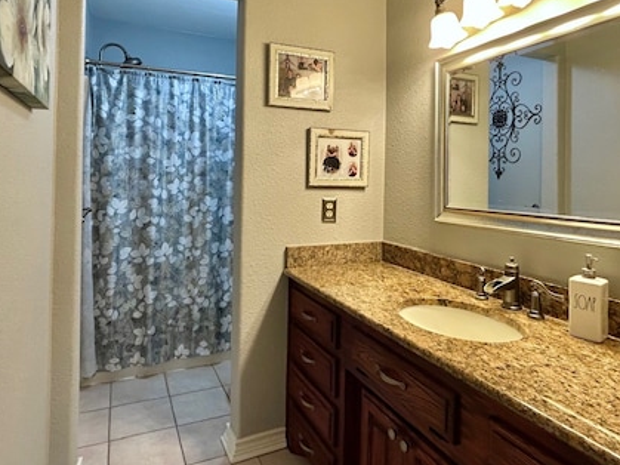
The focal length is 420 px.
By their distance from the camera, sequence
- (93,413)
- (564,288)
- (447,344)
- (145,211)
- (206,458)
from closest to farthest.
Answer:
(447,344), (564,288), (206,458), (93,413), (145,211)

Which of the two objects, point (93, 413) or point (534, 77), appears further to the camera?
point (93, 413)

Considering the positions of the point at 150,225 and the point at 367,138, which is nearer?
the point at 367,138

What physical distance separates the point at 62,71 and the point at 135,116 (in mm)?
1060

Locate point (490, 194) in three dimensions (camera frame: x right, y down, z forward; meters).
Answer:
(0.68, -0.14, 1.56)

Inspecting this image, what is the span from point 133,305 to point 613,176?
257 cm

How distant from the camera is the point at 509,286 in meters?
1.38

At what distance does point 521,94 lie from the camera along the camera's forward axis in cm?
143

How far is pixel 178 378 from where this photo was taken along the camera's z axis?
272 cm

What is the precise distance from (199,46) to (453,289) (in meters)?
2.71

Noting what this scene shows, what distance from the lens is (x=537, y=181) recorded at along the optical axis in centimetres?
137

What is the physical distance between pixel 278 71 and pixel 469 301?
1.26 metres

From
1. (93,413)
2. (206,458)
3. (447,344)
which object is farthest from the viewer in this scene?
(93,413)

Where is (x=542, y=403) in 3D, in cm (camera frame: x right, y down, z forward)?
(43, 31, 76)

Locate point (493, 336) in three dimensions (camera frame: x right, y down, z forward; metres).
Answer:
(0.58, 0.33, 1.30)

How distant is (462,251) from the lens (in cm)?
168

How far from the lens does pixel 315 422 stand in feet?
5.51

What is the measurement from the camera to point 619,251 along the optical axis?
114 cm

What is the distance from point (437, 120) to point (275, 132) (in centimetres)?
71

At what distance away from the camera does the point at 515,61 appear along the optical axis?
1.44 metres

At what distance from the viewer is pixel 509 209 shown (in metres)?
1.48

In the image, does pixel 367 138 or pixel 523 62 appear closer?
pixel 523 62

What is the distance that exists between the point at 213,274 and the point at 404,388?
1984mm
